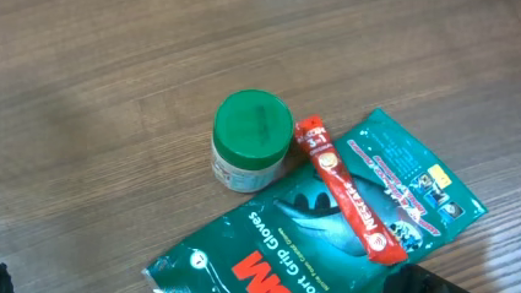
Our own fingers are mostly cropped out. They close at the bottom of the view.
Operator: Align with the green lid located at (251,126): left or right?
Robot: right
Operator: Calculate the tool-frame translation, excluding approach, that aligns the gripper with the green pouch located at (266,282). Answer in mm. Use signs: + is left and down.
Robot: [-51, 179]
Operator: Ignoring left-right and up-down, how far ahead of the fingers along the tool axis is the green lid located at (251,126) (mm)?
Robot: 228
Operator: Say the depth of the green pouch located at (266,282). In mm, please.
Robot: 334
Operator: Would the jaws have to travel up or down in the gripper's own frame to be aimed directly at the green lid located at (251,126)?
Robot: down
